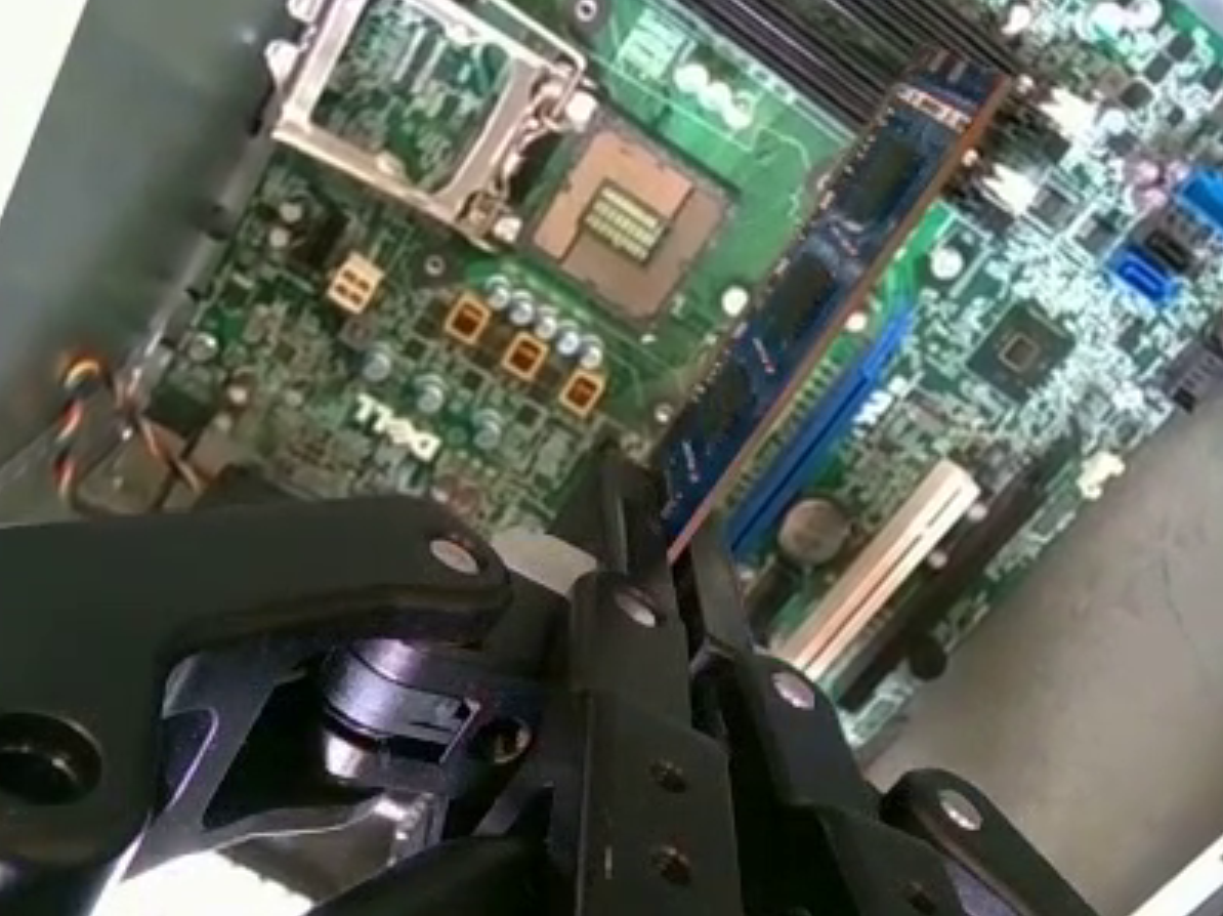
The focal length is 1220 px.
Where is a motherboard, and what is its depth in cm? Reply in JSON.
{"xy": [692, 170], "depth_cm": 31.2}
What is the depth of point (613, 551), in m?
0.14
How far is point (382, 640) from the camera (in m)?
0.10
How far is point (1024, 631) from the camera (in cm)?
35.6
